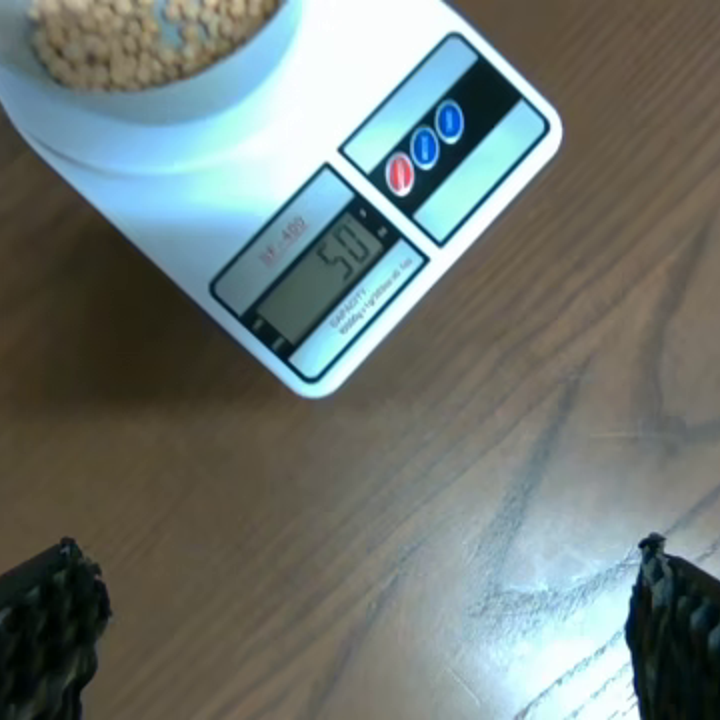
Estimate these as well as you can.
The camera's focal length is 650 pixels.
The length of the display is about 52 mm.
A grasp on the display requires a jaw opening of about 21 mm.
